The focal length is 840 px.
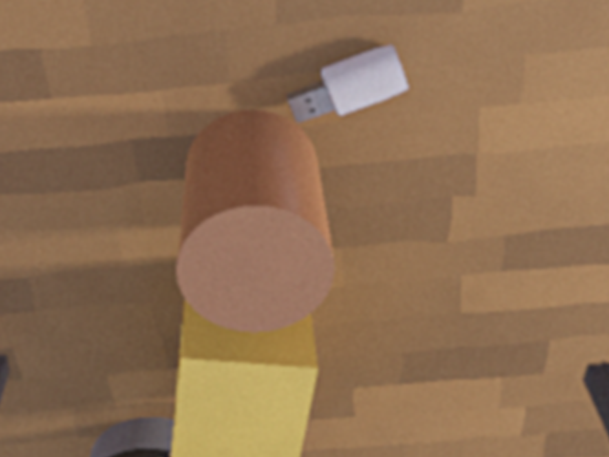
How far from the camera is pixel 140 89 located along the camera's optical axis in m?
0.25

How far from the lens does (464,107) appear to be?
25.9 centimetres

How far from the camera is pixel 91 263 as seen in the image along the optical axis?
283 millimetres

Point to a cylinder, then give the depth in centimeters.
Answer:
[254,224], 21.3 centimeters

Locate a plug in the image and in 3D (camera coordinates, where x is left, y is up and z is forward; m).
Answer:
(349,84), at (-0.013, 0.041, 0.239)

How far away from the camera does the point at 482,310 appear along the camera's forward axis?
30.6cm

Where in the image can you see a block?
(241, 405)

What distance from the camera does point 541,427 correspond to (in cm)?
34.3
